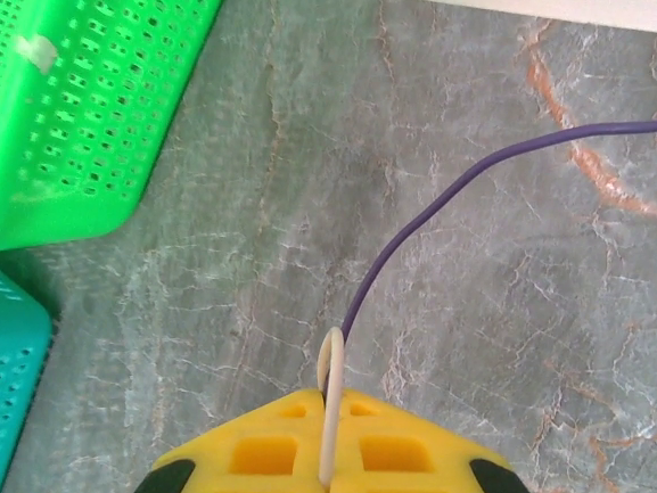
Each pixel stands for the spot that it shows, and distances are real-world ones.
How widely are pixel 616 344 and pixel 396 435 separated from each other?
11.8 centimetres

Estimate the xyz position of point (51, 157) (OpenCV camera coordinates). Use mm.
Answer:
(-105, -34, 168)

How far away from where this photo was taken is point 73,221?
203 mm

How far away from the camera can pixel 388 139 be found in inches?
7.44

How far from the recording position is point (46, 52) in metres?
0.14

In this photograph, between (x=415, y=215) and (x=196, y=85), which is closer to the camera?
(x=415, y=215)

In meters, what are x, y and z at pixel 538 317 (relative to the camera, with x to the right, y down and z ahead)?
(0.076, 0.026, 0.161)

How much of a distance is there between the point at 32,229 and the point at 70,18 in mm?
84

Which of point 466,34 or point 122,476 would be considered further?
point 122,476

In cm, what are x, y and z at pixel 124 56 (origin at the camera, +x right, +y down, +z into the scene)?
(-8.4, -7.8, 18.1)

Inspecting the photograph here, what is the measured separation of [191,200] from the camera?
0.23 m

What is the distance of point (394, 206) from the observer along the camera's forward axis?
0.611 feet

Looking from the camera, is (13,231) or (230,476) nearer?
(230,476)

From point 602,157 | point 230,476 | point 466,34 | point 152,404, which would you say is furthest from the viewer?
point 152,404

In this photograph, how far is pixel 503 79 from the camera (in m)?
0.17

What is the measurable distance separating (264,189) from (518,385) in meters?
0.14

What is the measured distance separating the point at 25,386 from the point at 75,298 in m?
0.06

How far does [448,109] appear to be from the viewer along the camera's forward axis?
0.18 m

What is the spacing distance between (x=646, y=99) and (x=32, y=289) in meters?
0.33

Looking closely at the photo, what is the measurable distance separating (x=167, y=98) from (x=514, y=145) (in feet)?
0.54

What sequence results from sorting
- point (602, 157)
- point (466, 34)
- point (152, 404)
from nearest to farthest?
1. point (602, 157)
2. point (466, 34)
3. point (152, 404)

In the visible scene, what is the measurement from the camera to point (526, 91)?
16.8cm

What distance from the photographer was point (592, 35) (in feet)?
0.52
